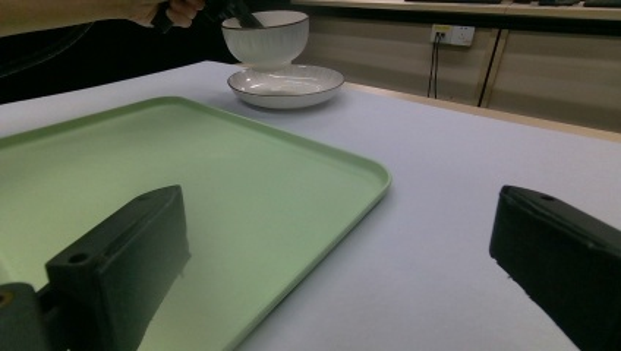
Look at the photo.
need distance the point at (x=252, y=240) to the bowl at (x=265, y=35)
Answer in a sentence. The 3D distance between the point at (x=252, y=240) and the bowl at (x=265, y=35) comes to 26.4 centimeters.
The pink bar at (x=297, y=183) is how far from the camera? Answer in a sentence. This photo doesn't show any pink bar.
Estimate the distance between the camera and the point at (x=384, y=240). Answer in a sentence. The camera is separated from the point at (x=384, y=240) by 23.2 centimeters.
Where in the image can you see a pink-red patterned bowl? This image doesn't seem to have a pink-red patterned bowl in it.
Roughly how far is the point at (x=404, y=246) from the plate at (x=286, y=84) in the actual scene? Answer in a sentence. From the point at (x=404, y=246) to the plate at (x=286, y=84) it is 39.6 centimeters.
